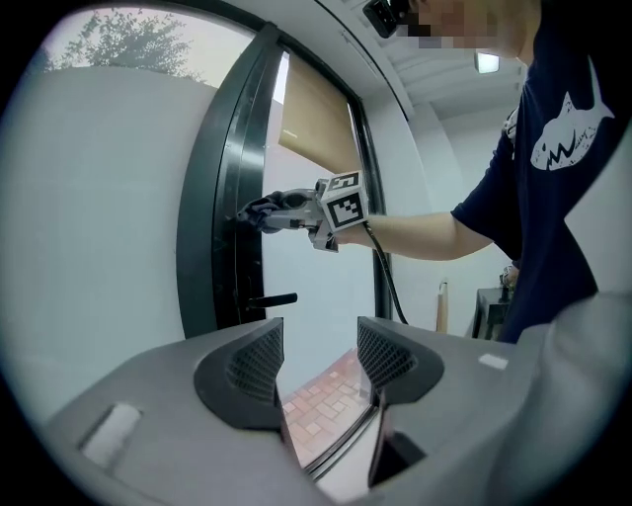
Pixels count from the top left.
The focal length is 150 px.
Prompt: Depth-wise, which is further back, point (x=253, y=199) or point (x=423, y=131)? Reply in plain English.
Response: Of point (x=253, y=199) and point (x=423, y=131), the one sitting further away is point (x=423, y=131).

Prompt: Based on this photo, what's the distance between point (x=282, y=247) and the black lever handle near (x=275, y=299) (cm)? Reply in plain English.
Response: A string stretched from point (x=282, y=247) to the black lever handle near (x=275, y=299) would measure 16.0cm.

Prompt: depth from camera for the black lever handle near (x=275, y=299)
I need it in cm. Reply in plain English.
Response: The depth of the black lever handle near (x=275, y=299) is 30.9cm.

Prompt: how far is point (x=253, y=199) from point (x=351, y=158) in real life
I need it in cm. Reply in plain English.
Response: Straight-line distance, point (x=351, y=158) to point (x=253, y=199): 66.5cm.

